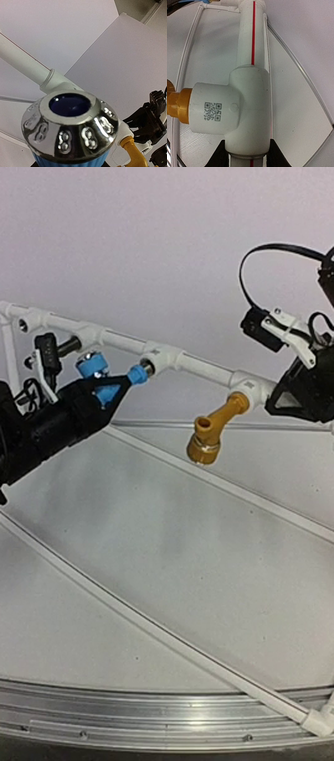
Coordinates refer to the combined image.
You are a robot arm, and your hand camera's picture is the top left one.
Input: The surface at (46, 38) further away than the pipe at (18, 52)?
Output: Yes.
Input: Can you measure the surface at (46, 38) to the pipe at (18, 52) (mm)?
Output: approx 490 millimetres
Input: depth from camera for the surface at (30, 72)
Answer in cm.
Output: It's roughly 13.5 centimetres from the lens.
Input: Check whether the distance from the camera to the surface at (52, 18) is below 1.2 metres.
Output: Yes.
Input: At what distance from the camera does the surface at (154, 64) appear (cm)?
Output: 66.2 centimetres from the camera.
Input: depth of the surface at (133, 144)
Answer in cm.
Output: It's about 18.7 centimetres away.
